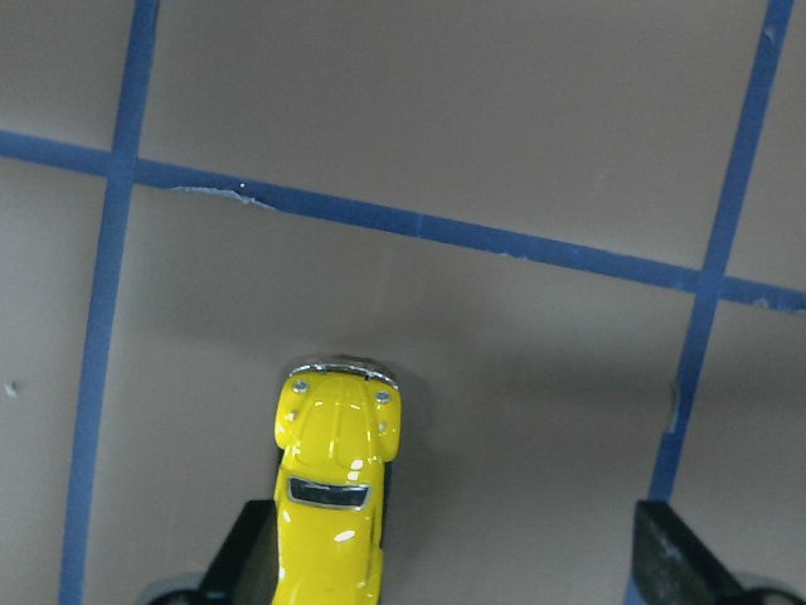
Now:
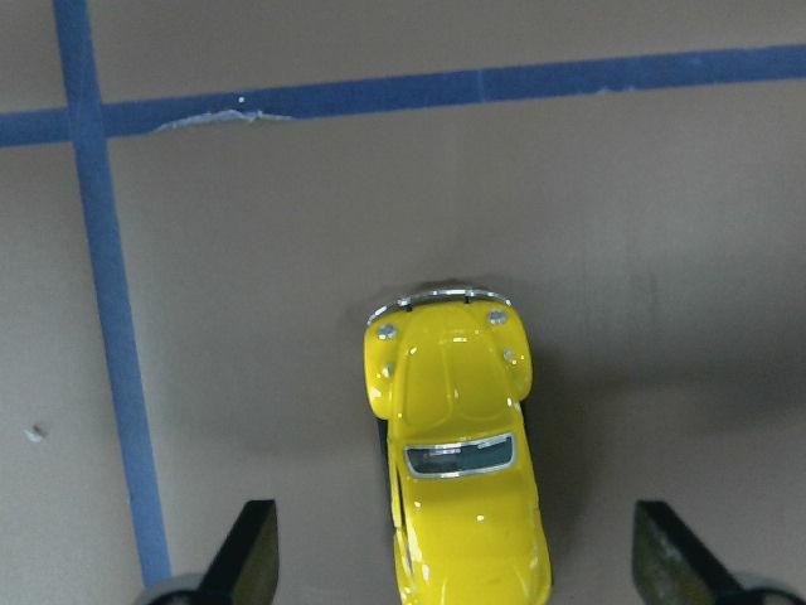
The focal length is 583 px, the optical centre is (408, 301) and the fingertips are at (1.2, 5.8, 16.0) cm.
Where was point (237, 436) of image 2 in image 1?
[168, 432]
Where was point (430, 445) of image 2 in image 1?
[307, 479]
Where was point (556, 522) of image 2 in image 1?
[395, 556]
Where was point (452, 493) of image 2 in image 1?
[314, 519]
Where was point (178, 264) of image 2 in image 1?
[160, 290]
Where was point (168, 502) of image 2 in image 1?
[101, 469]
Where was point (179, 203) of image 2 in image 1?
[174, 246]
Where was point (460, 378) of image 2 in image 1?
[343, 435]
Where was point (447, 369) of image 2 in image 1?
[336, 426]
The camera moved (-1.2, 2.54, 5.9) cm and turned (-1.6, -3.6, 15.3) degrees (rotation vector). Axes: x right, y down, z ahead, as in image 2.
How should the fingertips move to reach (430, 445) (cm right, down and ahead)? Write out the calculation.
Match in image 1: (307, 479)
Lens distortion: small
Without the rotation = (307, 479) rotated by (1.6, 3.6, -15.3) degrees = (392, 476)
Disparity in x = 392 - 430 = -38 px
Pixels from centre = 392 - 408 = -16 px
Depth = (focal length · move right - pixels from centre · move ahead) / disparity = (583 · (-1.2) - (-16) · 5.9) / (-38) = (-699.6 - (-94.4)) / (-38) = -605.2 / (-38) = 15.9 cm
Right of the camera = (x - centre x) · depth / focal length = (430 - 408) · 15.9 / 583 = 0.6 cm
Down from the camera = (y - centre y) · depth / focal length = (445 - 301) · 15.9 / 583 = 3.9 cm
Offset = (right, down, depth) - fingertips = (0.6, 3.9, 15.9) - (1.2, 5.8, 16.0) = (-0.6, -1.9, -0.1) cm
Would closing now pinch that exact spot? no
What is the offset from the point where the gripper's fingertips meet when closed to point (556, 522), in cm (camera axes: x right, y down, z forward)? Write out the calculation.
Match in image 1: (395, 556)
Lens distortion: small
Without the rotation = (395, 556) rotated by (1.6, 3.6, -15.3) degrees = (496, 528)
Disparity in x = 496 - 556 = -60 px
Pixels from centre = 496 - 408 = 88 px
Depth = (focal length · move right - pixels from centre · move ahead) / disparity = (583 · (-1.2) - 88 · 5.9) / (-60) = (-699.6 - 519.2) / (-60) = -1218.8 / (-60) = 20.3 cm
Right of the camera = (x - centre x) · depth / focal length = (556 - 408) · 20.3 / 583 = 5.2 cm
Down from the camera = (y - centre y) · depth / focal length = (522 - 301) · 20.3 / 583 = 7.7 cm
Offset = (right, down, depth) - fingertips = (5.2, 7.7, 20.3) - (1.2, 5.8, 16.0) = (4.0, 1.9, 4.3) cm
Would closing now pinch that exact spot? no
